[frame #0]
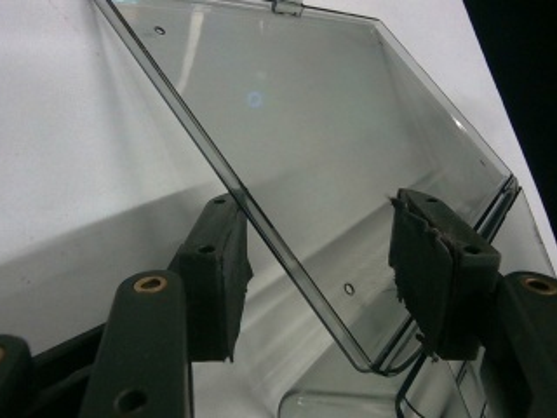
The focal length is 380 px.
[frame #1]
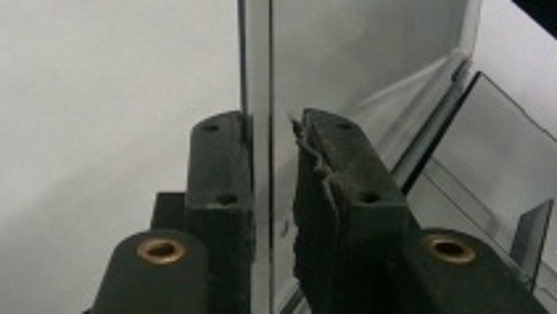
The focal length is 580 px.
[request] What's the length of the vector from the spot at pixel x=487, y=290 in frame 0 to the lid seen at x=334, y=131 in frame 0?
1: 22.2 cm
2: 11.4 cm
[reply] 2
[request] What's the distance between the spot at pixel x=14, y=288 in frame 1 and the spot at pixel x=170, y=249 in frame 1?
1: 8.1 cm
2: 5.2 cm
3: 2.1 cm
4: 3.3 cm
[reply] 1
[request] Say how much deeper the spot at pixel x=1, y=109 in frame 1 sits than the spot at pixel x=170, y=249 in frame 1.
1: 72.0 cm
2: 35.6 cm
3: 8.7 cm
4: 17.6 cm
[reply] 3
